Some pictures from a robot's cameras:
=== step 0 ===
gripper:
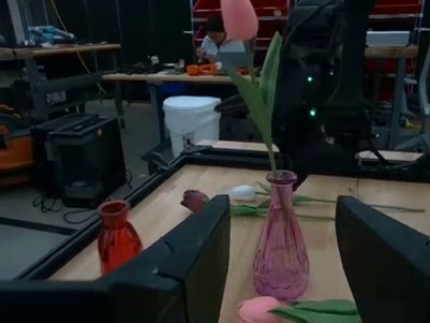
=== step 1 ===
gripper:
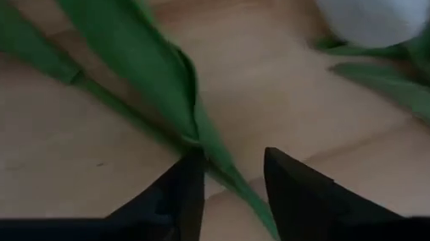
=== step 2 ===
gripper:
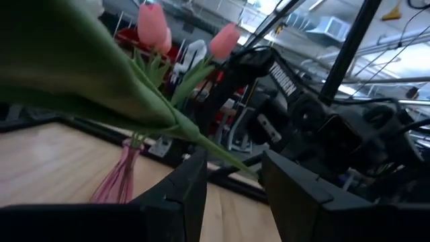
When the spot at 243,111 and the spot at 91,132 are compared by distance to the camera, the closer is the spot at 91,132.
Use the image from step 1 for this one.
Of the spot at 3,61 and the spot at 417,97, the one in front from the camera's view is the spot at 3,61.
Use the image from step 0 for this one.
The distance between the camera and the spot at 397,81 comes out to 248 cm.
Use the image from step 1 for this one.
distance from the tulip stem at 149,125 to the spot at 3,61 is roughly 5 cm
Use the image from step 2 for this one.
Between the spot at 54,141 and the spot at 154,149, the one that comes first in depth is the spot at 54,141.
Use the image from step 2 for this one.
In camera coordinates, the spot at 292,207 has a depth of 7 cm.
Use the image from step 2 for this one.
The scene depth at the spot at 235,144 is 312 cm.
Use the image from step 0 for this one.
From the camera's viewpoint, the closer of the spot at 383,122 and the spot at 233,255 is the spot at 233,255.
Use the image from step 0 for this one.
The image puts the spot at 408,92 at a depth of 273 cm.
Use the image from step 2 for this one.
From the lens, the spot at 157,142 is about 77 cm away.
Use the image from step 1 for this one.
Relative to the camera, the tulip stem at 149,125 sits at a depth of 10 cm.
